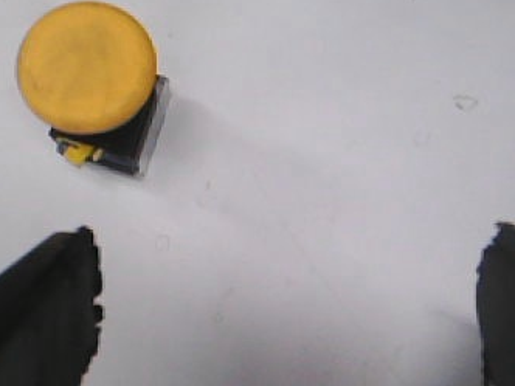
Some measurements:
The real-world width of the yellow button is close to 3.8 centimetres.
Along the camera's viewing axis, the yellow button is 21.4 centimetres out.
